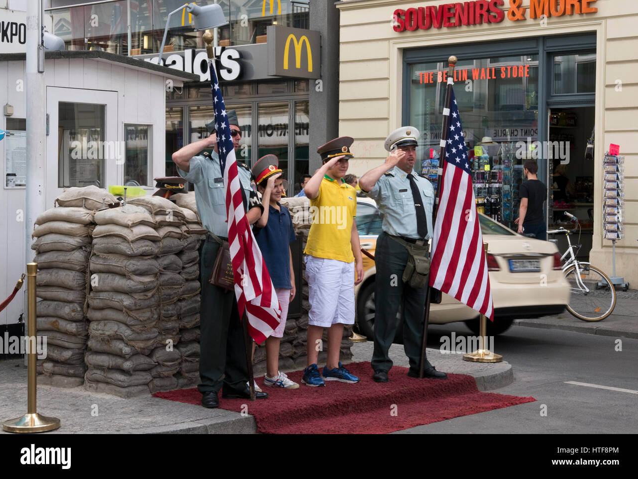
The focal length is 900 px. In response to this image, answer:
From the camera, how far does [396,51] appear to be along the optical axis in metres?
18.7

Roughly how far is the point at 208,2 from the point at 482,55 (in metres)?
7.92

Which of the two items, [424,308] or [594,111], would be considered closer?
[424,308]

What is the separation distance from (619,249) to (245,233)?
10724 mm

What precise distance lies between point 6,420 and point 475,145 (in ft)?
43.7

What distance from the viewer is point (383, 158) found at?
1875cm

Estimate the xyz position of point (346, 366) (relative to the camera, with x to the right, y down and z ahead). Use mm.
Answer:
(259, 1201, 8469)

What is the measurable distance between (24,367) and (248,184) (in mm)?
2869

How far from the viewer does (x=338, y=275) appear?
7.44m

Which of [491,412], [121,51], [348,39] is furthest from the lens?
[121,51]

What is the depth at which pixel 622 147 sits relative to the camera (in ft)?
51.0

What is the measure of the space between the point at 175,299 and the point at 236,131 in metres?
1.46

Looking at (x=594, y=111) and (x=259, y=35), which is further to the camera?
(x=259, y=35)

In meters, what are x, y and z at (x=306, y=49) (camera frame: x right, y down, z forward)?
(-0.28, -4.23, 20.02)

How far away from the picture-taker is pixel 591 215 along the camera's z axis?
17.0 meters

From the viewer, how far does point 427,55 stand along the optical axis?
60.5ft

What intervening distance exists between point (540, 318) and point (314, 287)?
20.6ft

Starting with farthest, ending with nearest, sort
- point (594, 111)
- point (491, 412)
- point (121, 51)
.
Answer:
point (121, 51)
point (594, 111)
point (491, 412)

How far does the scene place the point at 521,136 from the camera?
56.5 ft

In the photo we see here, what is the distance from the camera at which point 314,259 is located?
7.45 meters

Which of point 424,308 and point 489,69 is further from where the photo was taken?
point 489,69

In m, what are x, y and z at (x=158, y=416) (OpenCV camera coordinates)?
(-1.13, 1.25, 6.33)

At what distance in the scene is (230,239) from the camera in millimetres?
6438
